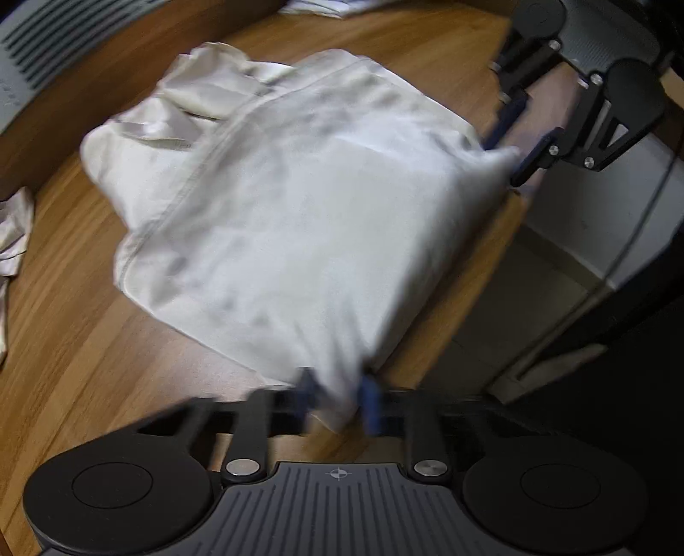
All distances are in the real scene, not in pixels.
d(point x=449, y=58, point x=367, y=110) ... 21 cm
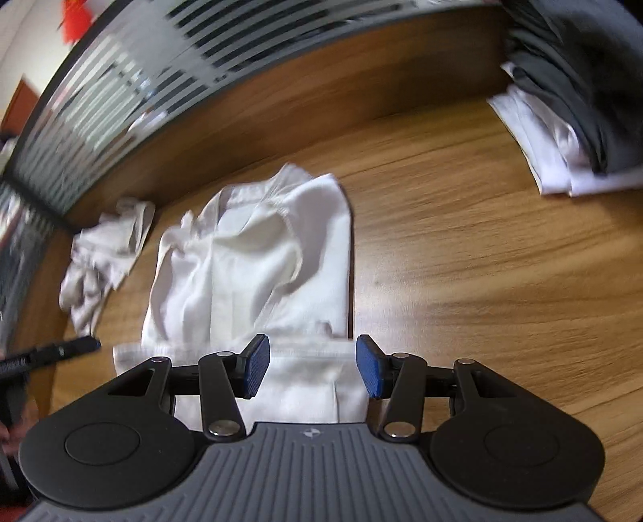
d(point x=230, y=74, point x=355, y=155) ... 20 cm
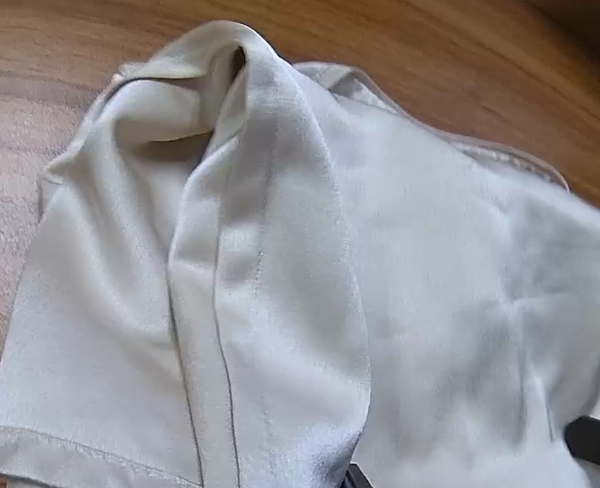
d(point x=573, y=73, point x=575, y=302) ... 29 cm
